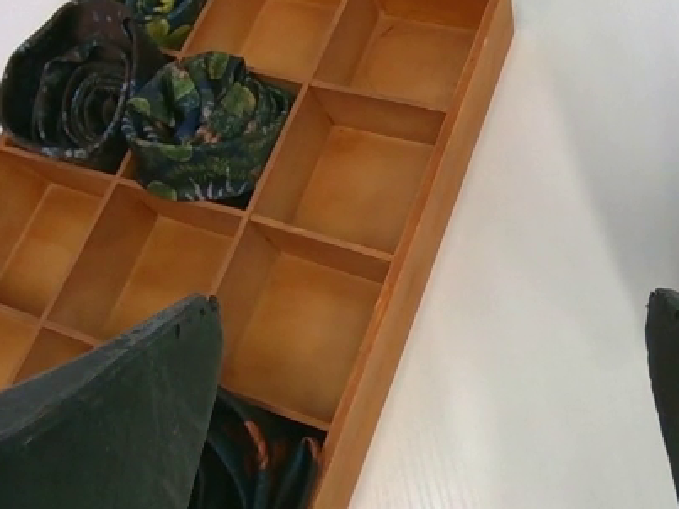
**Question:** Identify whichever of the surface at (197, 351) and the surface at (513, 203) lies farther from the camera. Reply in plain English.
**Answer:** Seen from the camera, of the surface at (197, 351) and the surface at (513, 203) the further one is the surface at (513, 203).

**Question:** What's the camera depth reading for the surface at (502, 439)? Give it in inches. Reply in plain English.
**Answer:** Along the camera's viewing axis, the surface at (502, 439) is 13.9 inches out.

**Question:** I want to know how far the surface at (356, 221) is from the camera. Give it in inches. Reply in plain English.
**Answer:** From where the picture was taken, the surface at (356, 221) is about 16.2 inches away.

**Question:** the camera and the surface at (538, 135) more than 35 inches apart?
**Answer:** no

